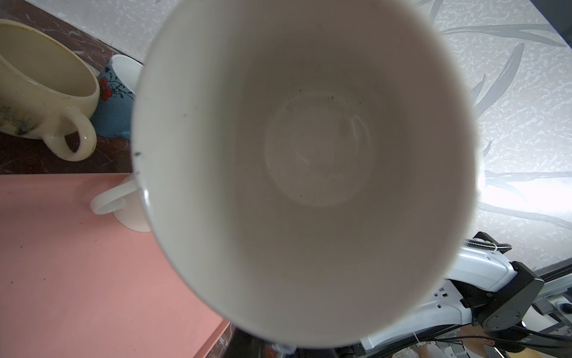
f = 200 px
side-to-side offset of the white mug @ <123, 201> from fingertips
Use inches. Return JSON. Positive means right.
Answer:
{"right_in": -8.2}
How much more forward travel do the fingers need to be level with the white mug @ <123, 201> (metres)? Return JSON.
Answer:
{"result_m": 0.164}
